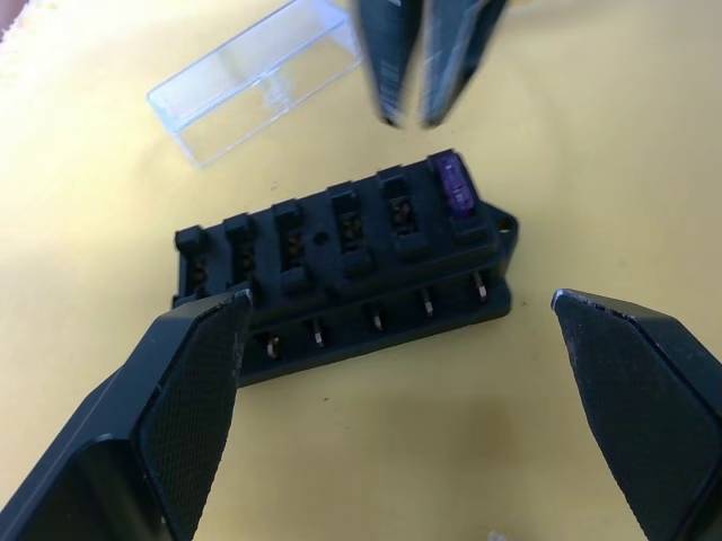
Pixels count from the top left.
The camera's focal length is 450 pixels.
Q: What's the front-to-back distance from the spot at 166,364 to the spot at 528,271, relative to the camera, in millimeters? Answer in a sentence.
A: The distance from the camera to the spot at 528,271 exceeds that to the spot at 166,364 by 76 mm.
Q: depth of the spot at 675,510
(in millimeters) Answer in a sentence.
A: The camera depth at the spot at 675,510 is 63 mm.
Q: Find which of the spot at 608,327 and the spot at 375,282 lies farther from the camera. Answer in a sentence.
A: Comparing the spot at 608,327 with the spot at 375,282, the object at greater depth is the spot at 375,282.
